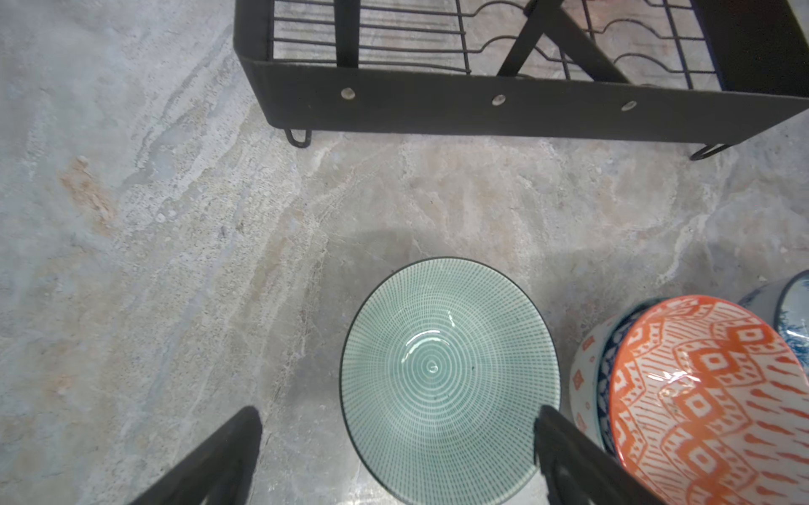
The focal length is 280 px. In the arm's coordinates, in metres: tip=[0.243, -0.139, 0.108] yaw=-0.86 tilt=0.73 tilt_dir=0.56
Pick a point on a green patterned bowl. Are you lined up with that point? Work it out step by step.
Green patterned bowl: pixel (451, 369)
Going straight down, the gripper lands at: (378, 387)
Offset right in the image ≈ 0.050 m
Offset up in the image ≈ 0.006 m
Image right, in the arm's axes = (cos(yaw), sin(yaw)) = (cos(-0.86), sin(-0.86)) = (0.652, -0.758)
Image up, in the arm's axes = (-sin(yaw), cos(yaw)) = (0.758, 0.652)
Move = offset right * image right + offset up * image up = 0.050 * (0.652, -0.758) + 0.006 * (0.758, 0.652) = (0.037, -0.034) m
Goal = tip + move = (0.243, -0.139) + (0.037, -0.034) = (0.280, -0.173) m
Distance to move = sqrt(0.037^2 + (-0.034)^2) = 0.050 m
Lined up (within 0.02 m)? 0.050 >= 0.02, so no
